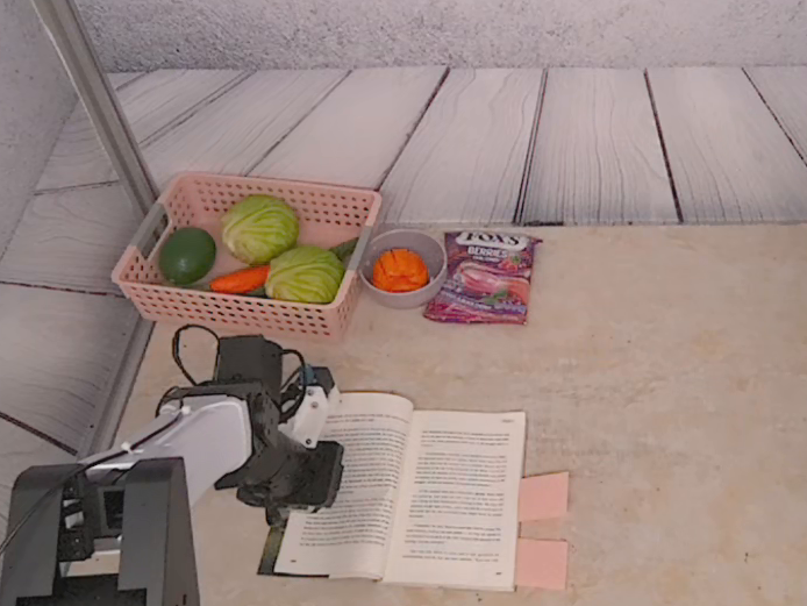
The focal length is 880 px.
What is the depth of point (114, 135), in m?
1.117
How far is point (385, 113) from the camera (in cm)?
112.2
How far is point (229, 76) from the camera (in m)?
1.086
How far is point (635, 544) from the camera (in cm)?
93.7
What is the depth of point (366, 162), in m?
1.190
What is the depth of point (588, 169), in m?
1.192
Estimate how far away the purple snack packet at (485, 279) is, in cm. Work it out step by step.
Edge pixels: (439, 270), (531, 288)
Real size ≈ 12.4 cm
Apparent size = √((531 - 439)² + (288 - 270)²) = 94 px
Depth = focal length · real size / apparent size = 880 · 12.4 / 94 = 116.1 cm
